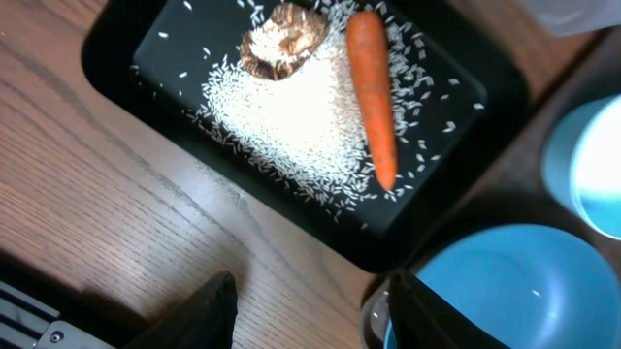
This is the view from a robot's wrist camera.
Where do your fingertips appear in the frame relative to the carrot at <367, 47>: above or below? In the frame, the fingertips are below the carrot at <367, 47>.
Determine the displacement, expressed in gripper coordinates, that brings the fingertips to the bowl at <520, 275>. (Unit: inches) Move 7.8 in to the right, 5.7 in down and 6.1 in forward.
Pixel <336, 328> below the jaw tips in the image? Yes.
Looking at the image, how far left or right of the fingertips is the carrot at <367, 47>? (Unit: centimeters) About 3.8 cm to the right.
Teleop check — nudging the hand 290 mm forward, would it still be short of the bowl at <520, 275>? no
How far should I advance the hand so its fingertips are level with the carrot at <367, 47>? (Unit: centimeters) About 16.6 cm, forward only.
